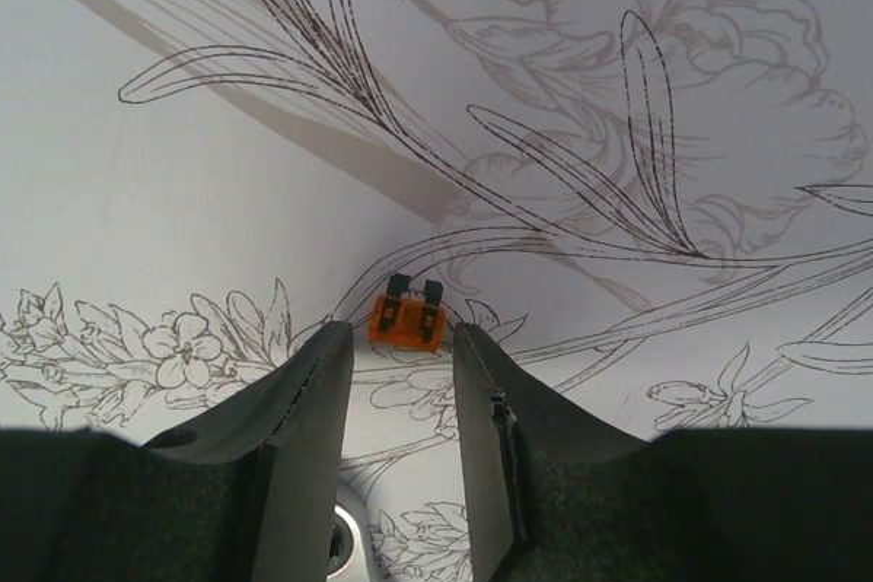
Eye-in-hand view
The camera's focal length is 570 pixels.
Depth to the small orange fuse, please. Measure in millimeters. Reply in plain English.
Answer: The z-distance from the camera to the small orange fuse is 148 millimetres.
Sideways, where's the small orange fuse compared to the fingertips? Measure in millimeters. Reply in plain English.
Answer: The lateral move that lines the hand up with the small orange fuse is 6 millimetres to the right.
